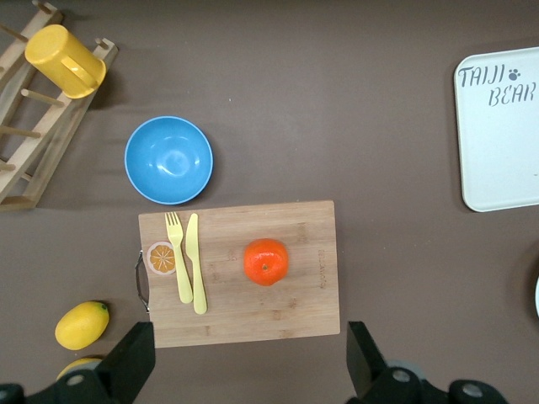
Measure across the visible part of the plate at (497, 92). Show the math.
Actual size: about 26.9 cm
Edges: (496, 52), (496, 209)
Apparent size = 209 - 52 = 157 px
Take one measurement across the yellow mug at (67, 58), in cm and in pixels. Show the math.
Actual size: about 6.6 cm
Edges: (49, 79), (81, 43)
Apparent size = sqrt((81 - 49)^2 + (79 - 43)^2) = 48 px
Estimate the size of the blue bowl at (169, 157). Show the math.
Actual size: about 13.5 cm
Edges: (168, 116), (168, 204)
Apparent size = 204 - 116 = 88 px
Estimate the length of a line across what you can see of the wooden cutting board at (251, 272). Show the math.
Actual size: about 32.4 cm
Edges: (148, 280), (337, 267)
Apparent size = sqrt((337 - 148)^2 + (280 - 267)^2) = 189 px
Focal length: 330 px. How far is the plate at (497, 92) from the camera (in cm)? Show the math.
Depth = focal length * actual size / apparent size = 330 * 26.9 / 157 = 56.5 cm
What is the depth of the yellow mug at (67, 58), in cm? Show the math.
Depth = focal length * actual size / apparent size = 330 * 6.6 / 48 = 45.4 cm
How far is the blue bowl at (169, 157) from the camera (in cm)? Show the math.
Depth = focal length * actual size / apparent size = 330 * 13.5 / 88 = 50.6 cm
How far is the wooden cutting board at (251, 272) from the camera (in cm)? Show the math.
Depth = focal length * actual size / apparent size = 330 * 32.4 / 189 = 56.6 cm
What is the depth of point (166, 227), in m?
0.546
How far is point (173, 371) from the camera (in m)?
0.584
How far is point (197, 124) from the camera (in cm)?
54.8
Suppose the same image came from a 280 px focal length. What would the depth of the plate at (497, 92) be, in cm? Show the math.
Depth = focal length * actual size / apparent size = 280 * 26.9 / 157 = 48.0 cm
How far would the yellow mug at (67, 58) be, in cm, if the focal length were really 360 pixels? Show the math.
Depth = focal length * actual size / apparent size = 360 * 6.6 / 48 = 49.5 cm
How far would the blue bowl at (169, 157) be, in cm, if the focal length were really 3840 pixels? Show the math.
Depth = focal length * actual size / apparent size = 3840 * 13.5 / 88 = 589.1 cm
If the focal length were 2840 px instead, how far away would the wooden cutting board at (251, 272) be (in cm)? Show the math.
Depth = focal length * actual size / apparent size = 2840 * 32.4 / 189 = 486.9 cm
